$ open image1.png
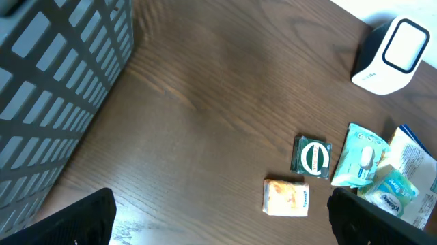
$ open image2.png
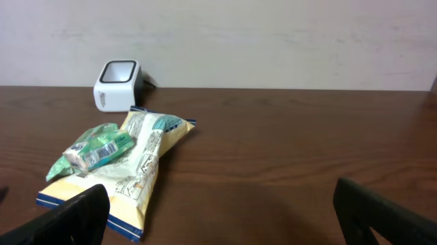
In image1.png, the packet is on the right.
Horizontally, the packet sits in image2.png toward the left.
